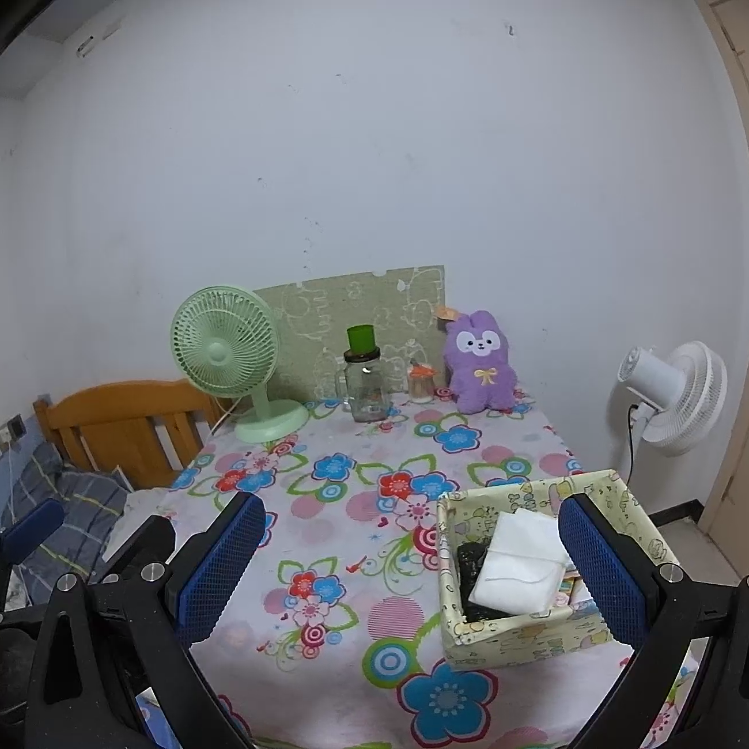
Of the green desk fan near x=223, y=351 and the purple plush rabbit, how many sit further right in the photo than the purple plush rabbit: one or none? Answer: none
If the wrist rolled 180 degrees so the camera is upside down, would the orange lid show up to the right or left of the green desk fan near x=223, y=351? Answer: left
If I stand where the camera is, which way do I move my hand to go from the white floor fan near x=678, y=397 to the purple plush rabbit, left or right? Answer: left
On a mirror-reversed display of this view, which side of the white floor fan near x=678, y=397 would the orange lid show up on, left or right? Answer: right
